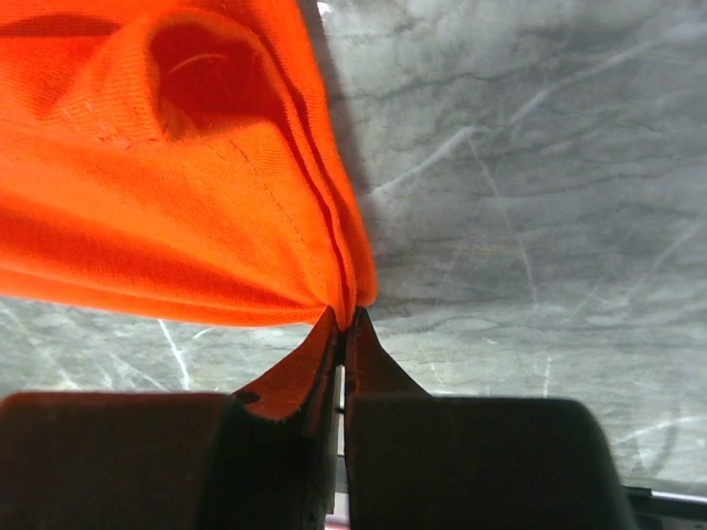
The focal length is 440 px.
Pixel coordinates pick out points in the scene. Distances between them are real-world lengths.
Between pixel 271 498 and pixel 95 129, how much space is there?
79 millimetres

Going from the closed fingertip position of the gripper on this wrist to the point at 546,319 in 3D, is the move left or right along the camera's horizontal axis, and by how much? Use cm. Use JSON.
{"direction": "right", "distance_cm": 6.3}

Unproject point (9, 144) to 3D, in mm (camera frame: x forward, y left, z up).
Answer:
(102, 84, 28)

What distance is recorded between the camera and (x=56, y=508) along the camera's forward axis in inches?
1.14

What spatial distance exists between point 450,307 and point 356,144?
0.067 metres

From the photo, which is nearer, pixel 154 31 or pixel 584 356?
pixel 154 31

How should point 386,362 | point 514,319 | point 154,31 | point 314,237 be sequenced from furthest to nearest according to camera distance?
point 514,319
point 314,237
point 386,362
point 154,31

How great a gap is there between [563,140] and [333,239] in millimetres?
58

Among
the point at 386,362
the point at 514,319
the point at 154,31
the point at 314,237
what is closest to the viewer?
the point at 154,31

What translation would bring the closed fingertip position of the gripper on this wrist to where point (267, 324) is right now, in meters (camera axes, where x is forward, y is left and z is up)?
(0.005, 0.028, -0.003)

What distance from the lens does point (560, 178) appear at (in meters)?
0.093

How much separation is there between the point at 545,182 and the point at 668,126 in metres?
0.024

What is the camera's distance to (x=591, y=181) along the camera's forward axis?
0.302 feet

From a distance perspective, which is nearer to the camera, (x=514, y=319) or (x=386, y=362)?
(x=386, y=362)

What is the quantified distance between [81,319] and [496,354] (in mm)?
179

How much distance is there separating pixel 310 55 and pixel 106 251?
9.3cm

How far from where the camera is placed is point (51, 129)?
0.313 feet

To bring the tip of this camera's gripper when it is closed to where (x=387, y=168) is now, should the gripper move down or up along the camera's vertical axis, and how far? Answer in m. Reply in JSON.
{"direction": "up", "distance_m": 0.040}

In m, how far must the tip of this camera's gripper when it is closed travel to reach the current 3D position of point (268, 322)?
0.028

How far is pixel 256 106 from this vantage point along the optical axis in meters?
0.087

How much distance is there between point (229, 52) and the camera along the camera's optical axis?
0.078 metres

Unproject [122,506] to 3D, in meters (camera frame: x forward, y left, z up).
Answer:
(0.029, 0.016, -0.016)

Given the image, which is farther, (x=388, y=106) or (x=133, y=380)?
(x=133, y=380)

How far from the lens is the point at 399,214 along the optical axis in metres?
0.109

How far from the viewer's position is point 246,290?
13.7 cm

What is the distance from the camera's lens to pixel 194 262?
0.131m

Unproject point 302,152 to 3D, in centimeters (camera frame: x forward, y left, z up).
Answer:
(9.4, 1.3, 2.4)
